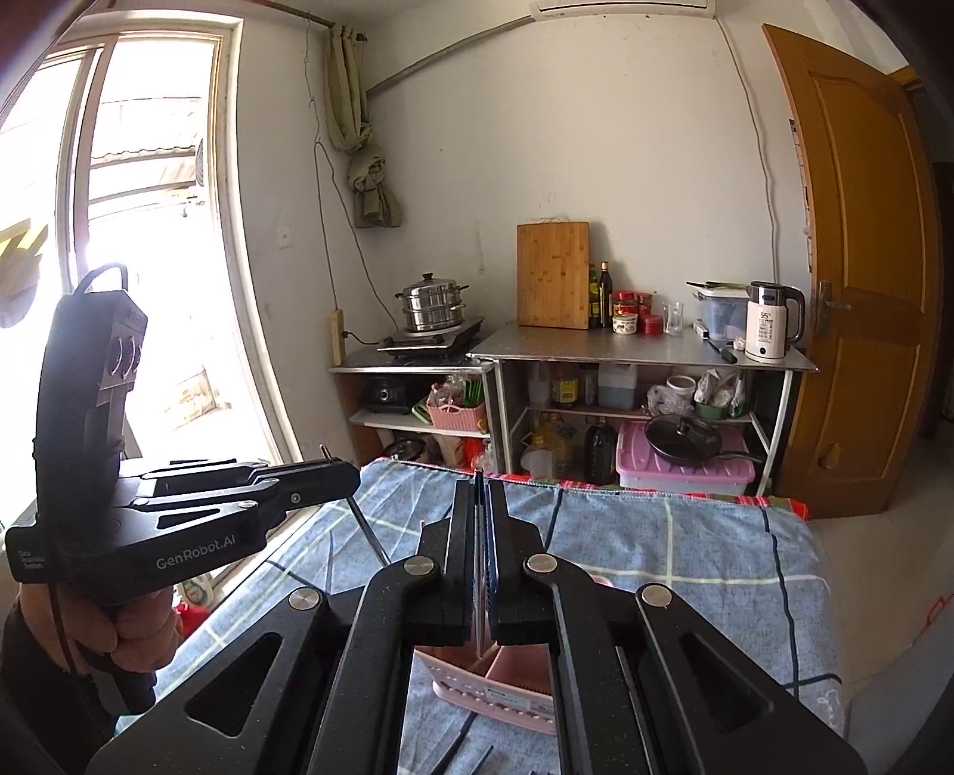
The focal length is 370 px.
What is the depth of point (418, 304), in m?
1.386
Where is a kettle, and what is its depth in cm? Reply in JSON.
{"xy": [767, 326], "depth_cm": 82.1}
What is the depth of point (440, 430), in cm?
141.6
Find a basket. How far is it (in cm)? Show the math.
Pixel: (448, 418)
Edge pixels: (431, 421), (486, 418)
Apparent size = sqrt((486 - 431)**2 + (421 - 418)**2) = 55 px
Actual size ~ 21.6 cm
Depth = focal length * actual size / apparent size = 370 * 21.6 / 55 = 145.3 cm
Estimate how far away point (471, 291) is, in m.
1.640
